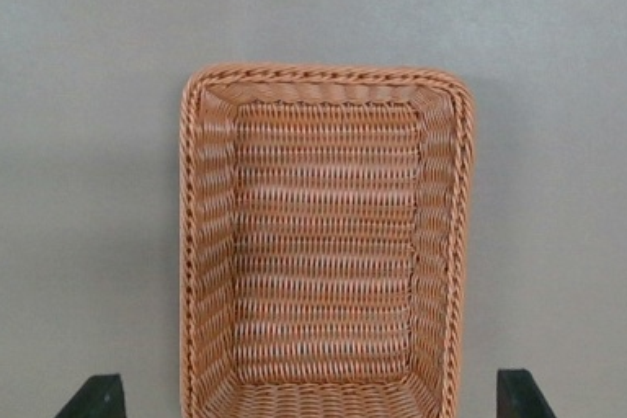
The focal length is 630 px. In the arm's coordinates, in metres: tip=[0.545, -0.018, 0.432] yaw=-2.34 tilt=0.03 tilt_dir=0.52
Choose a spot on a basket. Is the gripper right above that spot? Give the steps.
Basket: pixel (325, 257)
Where the gripper would land: (348, 167)
Gap right in the picture ≈ -0.023 m
Gap up in the picture ≈ -0.085 m
Picture right, in the arm's axes = (cos(yaw), sin(yaw)) = (cos(-2.34), sin(-2.34)) = (-0.696, -0.718)
Picture up, in the arm's axes = (-sin(yaw), cos(yaw)) = (0.718, -0.696)
Move = gap right * picture right + gap up * picture up = -0.023 * (-0.696, -0.718) + (-0.085) * (0.718, -0.696) = (-0.045, 0.076) m
New position = tip + move = (0.545, -0.018) + (-0.045, 0.076) = (0.500, 0.058) m
Distance to move = sqrt((-0.045)^2 + 0.076^2) = 0.088 m
Lined up (within 0.02 m)? 0.088 >= 0.02, so no
